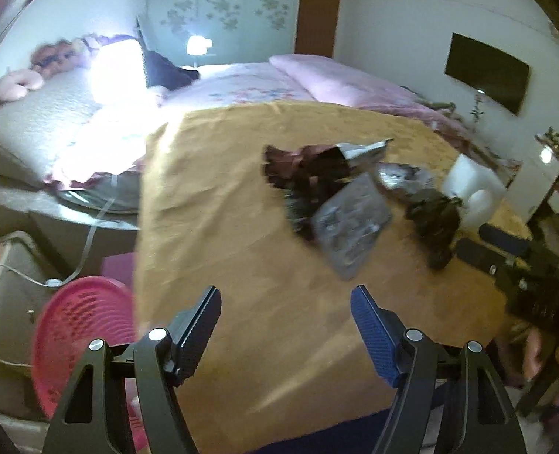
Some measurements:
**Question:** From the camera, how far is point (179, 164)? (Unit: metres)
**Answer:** 0.242m.

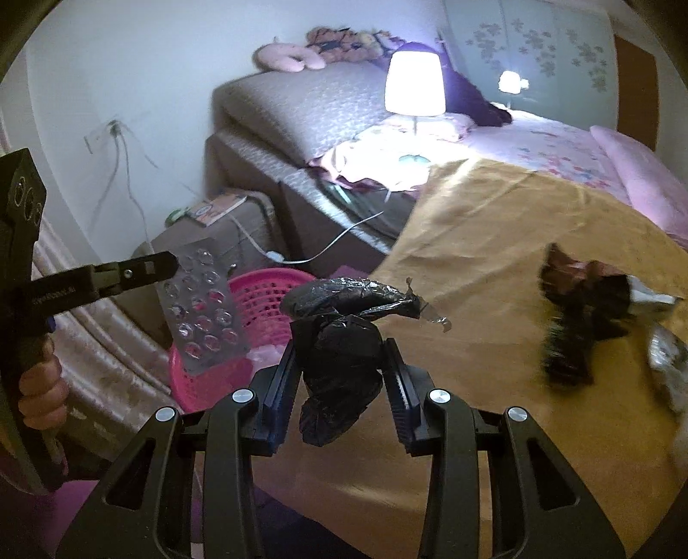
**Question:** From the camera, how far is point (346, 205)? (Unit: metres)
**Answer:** 0.788m.

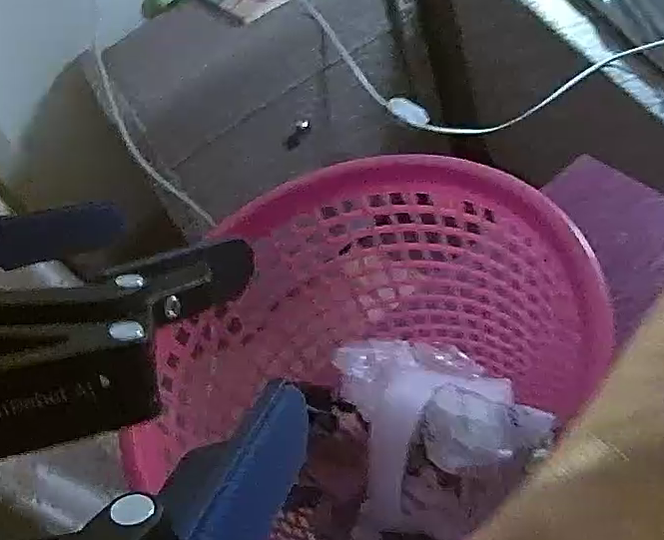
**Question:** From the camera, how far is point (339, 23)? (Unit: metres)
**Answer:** 0.787m.

